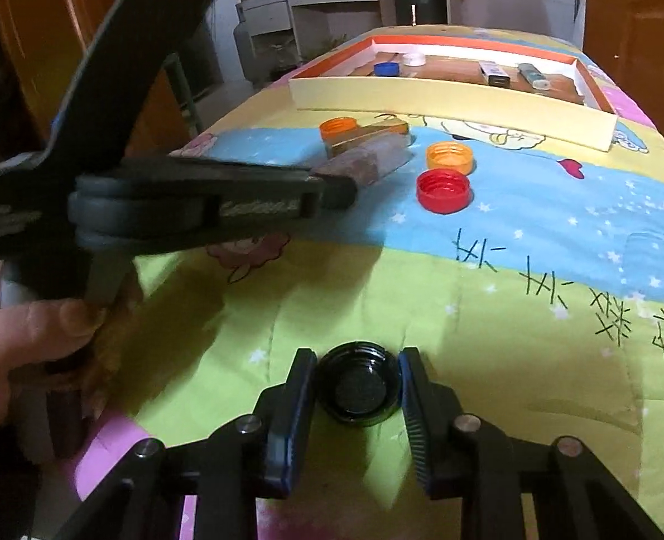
The surface at (526, 458) vs the surface at (585, 359): is the first one farther from the camera? Write 1 for yes and 0 for no. -> 0
How far does the surface at (215, 174) lie from the point of view of this shot, in cm? -> 8.8 centimeters
Estimate depth: the surface at (378, 245). Use cm. -> 17.2 centimeters
From the camera's point of view, which is nearer: the surface at (444, 205) or the surface at (101, 235)? -> the surface at (101, 235)
Work out how far the surface at (272, 47) is from the camera's viewpoint. Use cm. -> 173.0 centimeters
Could you work out the distance between the surface at (444, 205) and the surface at (378, 245), in cm? -> 4.3 centimeters
How far apart are the surface at (526, 458) and the surface at (272, 47) in real space, point to point, in cm? -> 220.8 centimeters
Estimate how far the surface at (215, 174) lies from the surface at (585, 359) in the physical scene. Use cm. -> 15.0 centimeters
